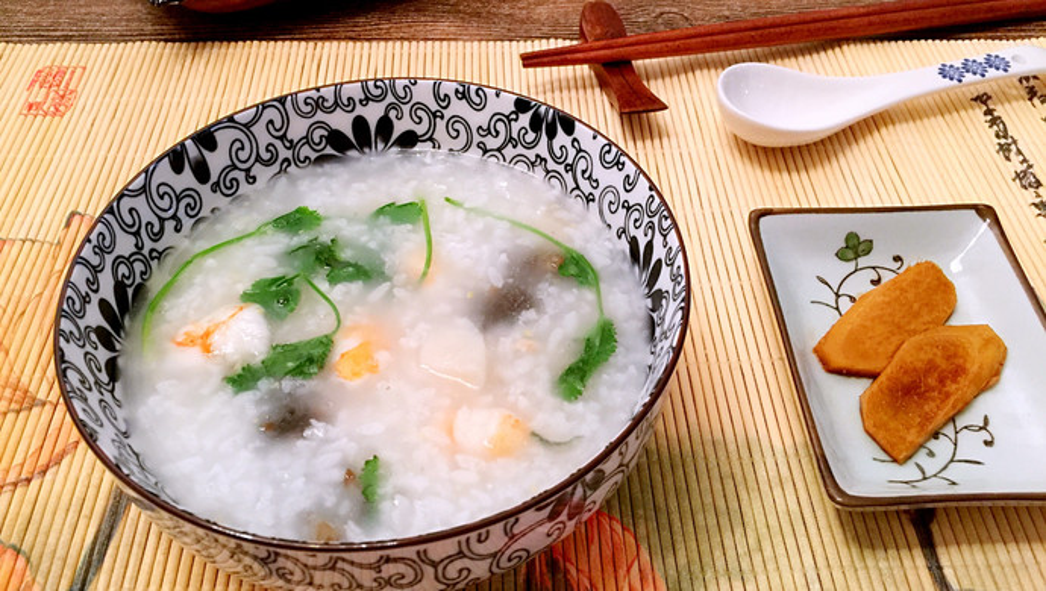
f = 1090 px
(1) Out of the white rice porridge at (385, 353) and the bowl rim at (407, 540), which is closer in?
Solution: bowl rim
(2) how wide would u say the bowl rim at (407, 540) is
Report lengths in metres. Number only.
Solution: 0.139
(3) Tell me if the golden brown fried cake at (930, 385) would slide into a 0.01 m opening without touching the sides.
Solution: no
